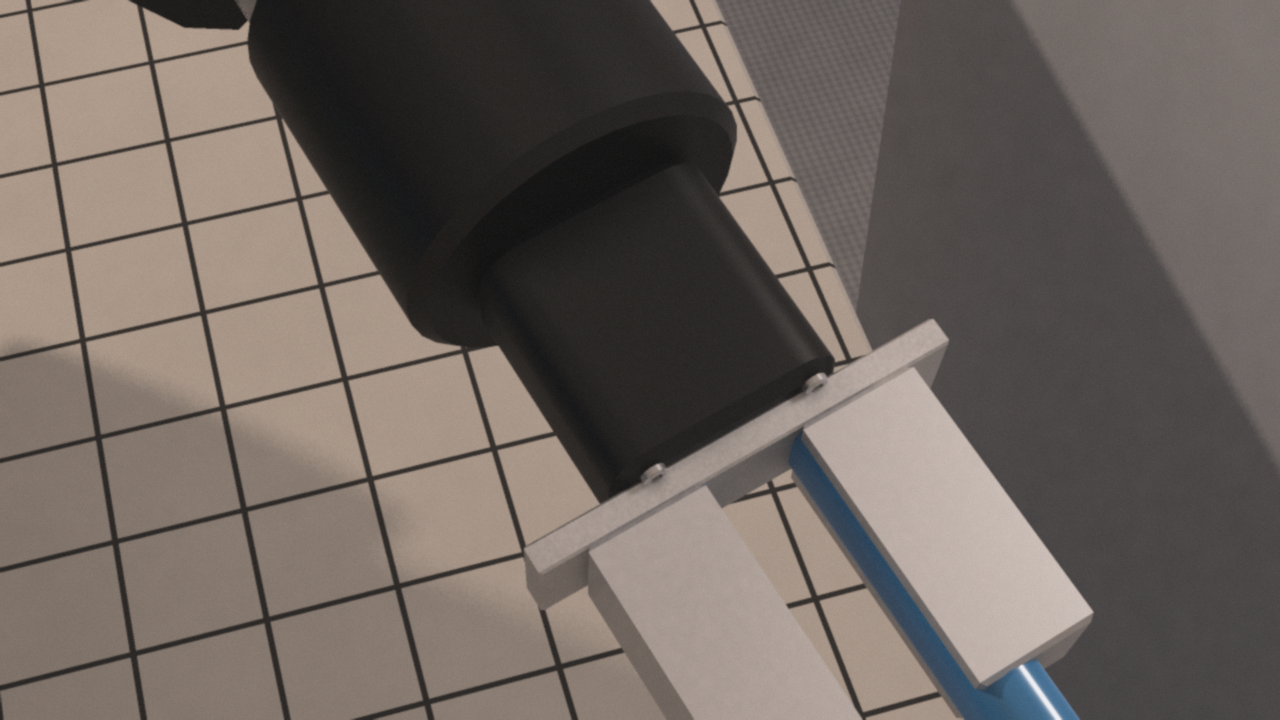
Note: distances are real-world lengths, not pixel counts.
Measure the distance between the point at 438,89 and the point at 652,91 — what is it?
0.126 ft

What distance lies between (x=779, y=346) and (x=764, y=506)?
9.49 inches

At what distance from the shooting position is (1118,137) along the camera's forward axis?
93.6cm

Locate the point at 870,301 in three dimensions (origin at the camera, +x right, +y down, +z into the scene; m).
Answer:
(0.164, -0.042, 1.402)

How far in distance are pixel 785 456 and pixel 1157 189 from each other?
59.4 cm

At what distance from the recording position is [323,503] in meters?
0.590

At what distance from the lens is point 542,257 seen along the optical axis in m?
0.359

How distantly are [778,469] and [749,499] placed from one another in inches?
8.88

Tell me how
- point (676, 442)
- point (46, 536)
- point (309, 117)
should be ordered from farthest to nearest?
point (46, 536) → point (309, 117) → point (676, 442)

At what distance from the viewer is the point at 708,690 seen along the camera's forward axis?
1.080ft

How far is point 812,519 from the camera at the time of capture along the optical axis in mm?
586

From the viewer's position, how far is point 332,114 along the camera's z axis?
36.7cm

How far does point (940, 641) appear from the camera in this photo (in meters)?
0.339

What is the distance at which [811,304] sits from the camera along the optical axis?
2.075ft

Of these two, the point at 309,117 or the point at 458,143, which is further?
the point at 309,117

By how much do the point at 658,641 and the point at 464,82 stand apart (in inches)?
4.12

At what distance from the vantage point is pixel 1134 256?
950 millimetres

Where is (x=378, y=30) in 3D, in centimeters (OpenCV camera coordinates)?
(-4.8, -6.0, 35.9)

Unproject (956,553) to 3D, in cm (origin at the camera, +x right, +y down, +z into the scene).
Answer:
(5.5, 3.4, 34.1)

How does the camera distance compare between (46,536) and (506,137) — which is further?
(46,536)

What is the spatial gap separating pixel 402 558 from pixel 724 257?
24.7cm

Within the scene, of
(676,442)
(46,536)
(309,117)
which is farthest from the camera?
(46,536)
